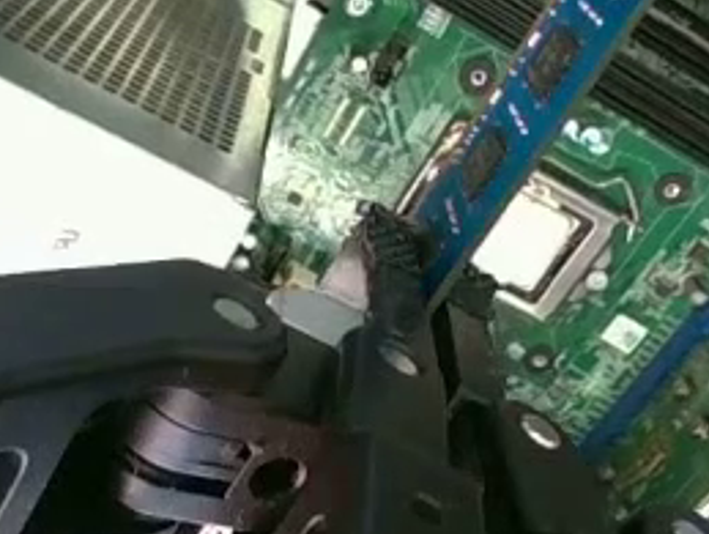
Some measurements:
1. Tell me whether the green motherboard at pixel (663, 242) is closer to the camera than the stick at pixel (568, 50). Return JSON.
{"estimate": false}
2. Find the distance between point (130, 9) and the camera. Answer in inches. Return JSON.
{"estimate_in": 11}
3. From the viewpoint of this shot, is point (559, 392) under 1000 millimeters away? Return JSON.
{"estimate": true}
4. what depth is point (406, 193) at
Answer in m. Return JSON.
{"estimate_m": 0.35}
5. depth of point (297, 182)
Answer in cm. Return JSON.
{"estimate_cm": 36}
